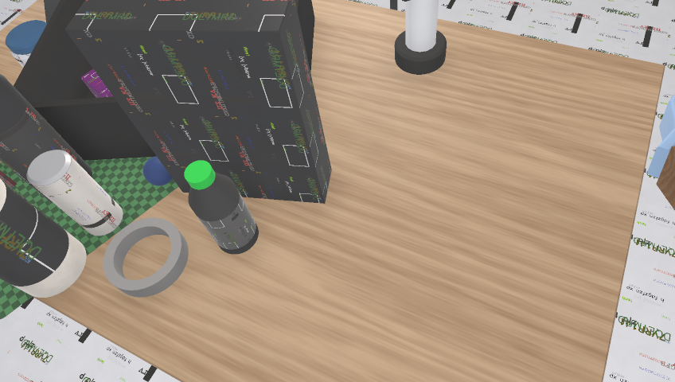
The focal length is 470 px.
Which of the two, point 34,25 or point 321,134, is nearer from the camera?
point 321,134

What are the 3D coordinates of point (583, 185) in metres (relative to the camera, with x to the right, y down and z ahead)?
(0.318, -0.007, 0.611)

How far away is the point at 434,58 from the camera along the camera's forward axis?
725 mm

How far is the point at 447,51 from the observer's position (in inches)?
30.48

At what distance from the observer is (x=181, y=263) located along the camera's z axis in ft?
1.978

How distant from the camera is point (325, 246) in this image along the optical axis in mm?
607

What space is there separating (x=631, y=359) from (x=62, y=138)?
135.8 cm

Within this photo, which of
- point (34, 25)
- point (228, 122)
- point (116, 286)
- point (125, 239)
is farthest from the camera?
point (34, 25)

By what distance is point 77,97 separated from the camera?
78.8 cm

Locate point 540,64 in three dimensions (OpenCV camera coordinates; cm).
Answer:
(31.7, -19.7, 73.4)

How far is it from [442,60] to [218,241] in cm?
44.1

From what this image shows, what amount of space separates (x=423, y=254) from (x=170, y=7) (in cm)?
39.0

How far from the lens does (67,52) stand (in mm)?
767

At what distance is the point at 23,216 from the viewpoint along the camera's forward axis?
53.1cm

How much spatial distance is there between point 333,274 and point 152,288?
22.5cm

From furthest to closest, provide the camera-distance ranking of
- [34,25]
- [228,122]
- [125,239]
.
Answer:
[34,25]
[125,239]
[228,122]

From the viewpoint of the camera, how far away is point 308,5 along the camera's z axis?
790 millimetres

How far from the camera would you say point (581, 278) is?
546 millimetres

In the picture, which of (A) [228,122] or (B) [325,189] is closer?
(A) [228,122]

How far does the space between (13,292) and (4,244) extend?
146mm

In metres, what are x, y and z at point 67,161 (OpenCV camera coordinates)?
(-0.320, -0.034, 0.558)

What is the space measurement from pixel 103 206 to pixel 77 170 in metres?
0.067
